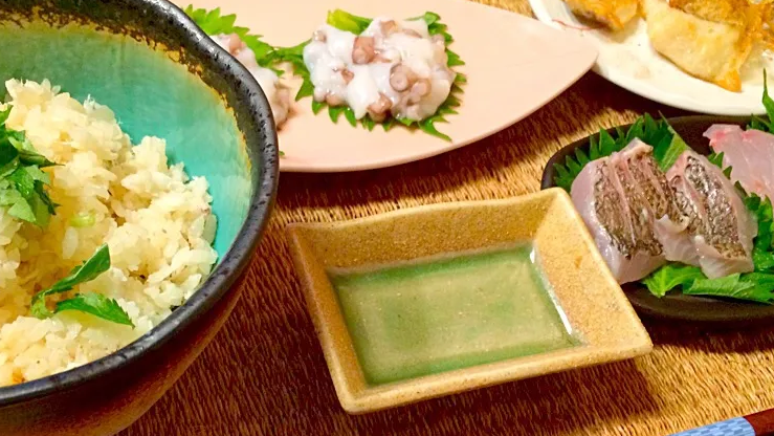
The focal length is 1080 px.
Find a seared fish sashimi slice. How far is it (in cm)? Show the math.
Position in the image: (624, 210)
Edges: (617, 152), (634, 281)
Span in pixels = √((634 − 617)² + (281 − 152)²) = 130 px
True span ≈ 4.1 cm
Depth = focal length × true span / span in pixels = 1080 × 4.1 / 130 = 34.1 cm
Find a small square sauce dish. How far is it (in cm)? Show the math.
Position in the image: (461, 299)
Edges: (307, 302), (624, 296)
Span in pixels = √((624 − 307)² + (302 − 296)²) = 317 px
True span ≈ 9.3 cm
Depth = focal length × true span / span in pixels = 1080 × 9.3 / 317 = 31.7 cm
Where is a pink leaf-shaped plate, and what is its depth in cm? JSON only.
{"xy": [305, 4], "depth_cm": 38.9}
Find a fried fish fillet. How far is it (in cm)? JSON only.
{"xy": [699, 17], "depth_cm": 40.1}
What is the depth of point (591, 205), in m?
0.342
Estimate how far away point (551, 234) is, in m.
0.332
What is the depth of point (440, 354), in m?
0.307
